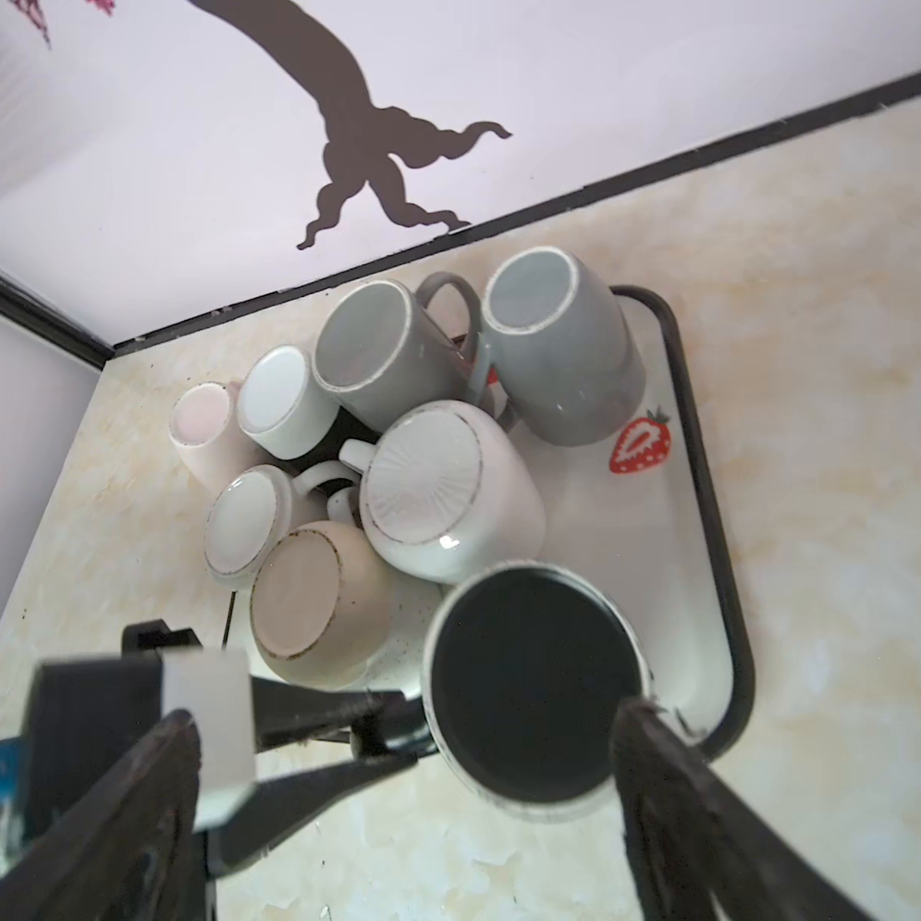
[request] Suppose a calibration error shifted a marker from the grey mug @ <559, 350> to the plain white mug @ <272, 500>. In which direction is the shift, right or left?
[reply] left
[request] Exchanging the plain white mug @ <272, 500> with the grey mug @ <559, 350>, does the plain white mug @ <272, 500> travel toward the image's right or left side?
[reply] right
